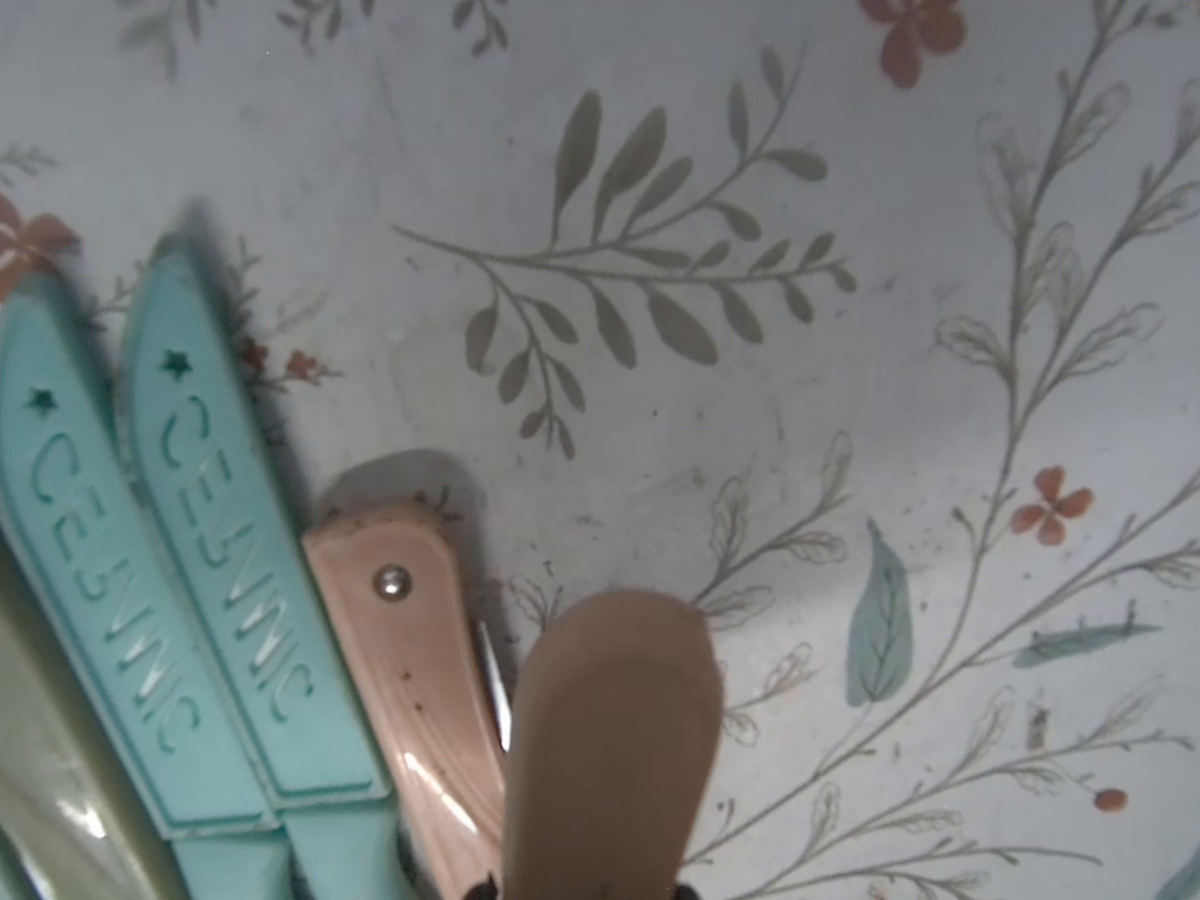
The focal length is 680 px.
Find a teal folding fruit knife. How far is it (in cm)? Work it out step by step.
Pixel: (178, 594)
Opposite edges: (111, 737), (337, 654)
Span in the image = √((337 - 111)² + (737 - 654)²) = 241 px
True span ≈ 3.9 cm
Depth = focal length · true span / span in the image = 680 · 3.9 / 241 = 11.0 cm
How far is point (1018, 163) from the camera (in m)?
0.103
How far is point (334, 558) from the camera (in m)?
0.102
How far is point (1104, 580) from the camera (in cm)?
12.8
